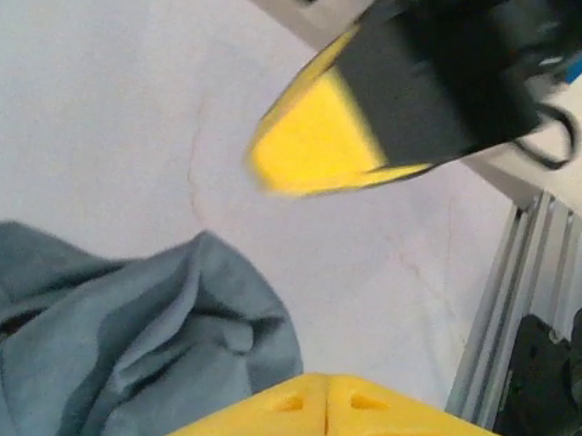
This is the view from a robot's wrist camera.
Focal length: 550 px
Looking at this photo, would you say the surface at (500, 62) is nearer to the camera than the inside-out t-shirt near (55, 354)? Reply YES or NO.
YES
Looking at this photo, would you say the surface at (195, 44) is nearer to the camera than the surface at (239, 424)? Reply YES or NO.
NO
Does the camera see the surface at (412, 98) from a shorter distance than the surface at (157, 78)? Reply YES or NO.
YES
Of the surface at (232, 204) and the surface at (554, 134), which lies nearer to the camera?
The surface at (232, 204)
